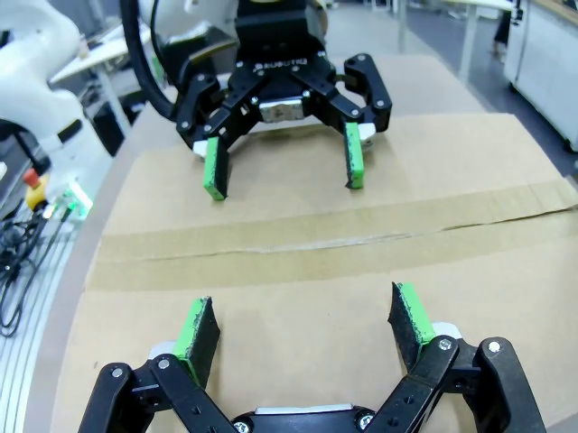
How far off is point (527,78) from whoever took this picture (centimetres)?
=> Close to 165 centimetres.
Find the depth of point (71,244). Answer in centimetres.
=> 56 centimetres or so.
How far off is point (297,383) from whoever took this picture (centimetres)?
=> About 12 centimetres.
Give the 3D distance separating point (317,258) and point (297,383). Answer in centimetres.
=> ~6 centimetres
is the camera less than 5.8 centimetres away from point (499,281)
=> no
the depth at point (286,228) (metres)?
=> That's 0.18 metres.
